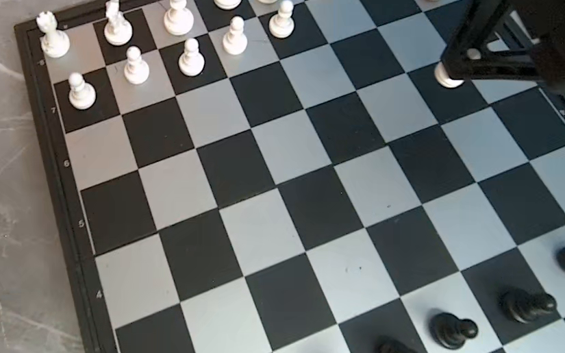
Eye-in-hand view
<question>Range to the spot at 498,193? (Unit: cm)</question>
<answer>29.3 cm</answer>
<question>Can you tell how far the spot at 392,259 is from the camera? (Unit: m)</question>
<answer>0.268 m</answer>
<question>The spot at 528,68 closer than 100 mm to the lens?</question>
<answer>no</answer>
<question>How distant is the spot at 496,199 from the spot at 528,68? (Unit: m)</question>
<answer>0.079 m</answer>
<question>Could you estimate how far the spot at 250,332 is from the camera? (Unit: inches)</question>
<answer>9.5 in</answer>
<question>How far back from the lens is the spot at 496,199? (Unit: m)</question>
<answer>0.292 m</answer>
